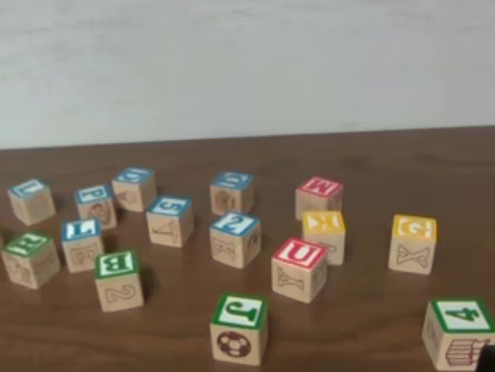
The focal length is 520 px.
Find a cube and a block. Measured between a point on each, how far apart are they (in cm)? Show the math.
Cube: at (118, 271), depth ≈ 36.3 cm
Block: at (460, 328), depth ≈ 29.1 cm
Difference in the image plane ≈ 20.7 cm
Depth difference = 36.3 − 29.1 = 7.2 cm
Total distance = √(difference in the image plane² + depth difference²) = √(20.7² + 7.2²) = 21.9 cm
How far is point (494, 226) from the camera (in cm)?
42.4
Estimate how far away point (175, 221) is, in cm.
42.1
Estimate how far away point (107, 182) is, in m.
0.548
